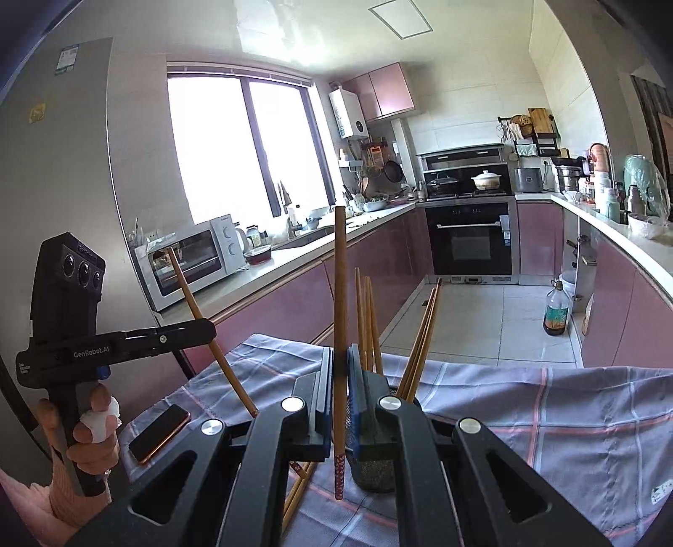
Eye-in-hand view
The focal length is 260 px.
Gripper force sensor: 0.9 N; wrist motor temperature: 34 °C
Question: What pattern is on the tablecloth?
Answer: It has a plaid pattern of crossing stripes.

Question: Distance to the phone near 159,434 exceeds distance to point 504,433 by how much in cm?
Answer: 10.9 cm.

Question: Depth estimate for the oil bottle near 556,312, please. (in cm)
Answer: 116.6 cm.

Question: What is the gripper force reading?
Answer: 0.9 N

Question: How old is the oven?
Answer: Can't tell from the photo.

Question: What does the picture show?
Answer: A gripper holds a wooden chopstick upright over a cloth-covered table in a kitchen, with more chopsticks in a holder and another handheld gripper at the left.

